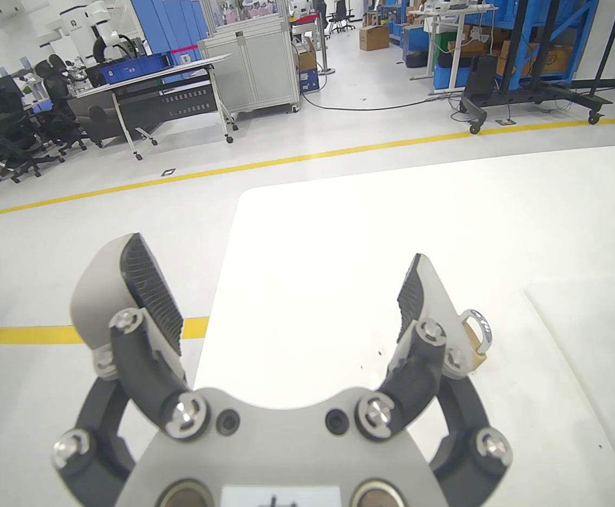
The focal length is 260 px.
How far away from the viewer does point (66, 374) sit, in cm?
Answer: 106.5cm
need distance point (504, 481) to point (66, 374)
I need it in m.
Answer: 1.567m
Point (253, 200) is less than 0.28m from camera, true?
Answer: no
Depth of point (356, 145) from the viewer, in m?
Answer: 2.155m
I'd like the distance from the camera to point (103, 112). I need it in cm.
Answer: 281.7cm
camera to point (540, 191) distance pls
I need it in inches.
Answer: 17.0in
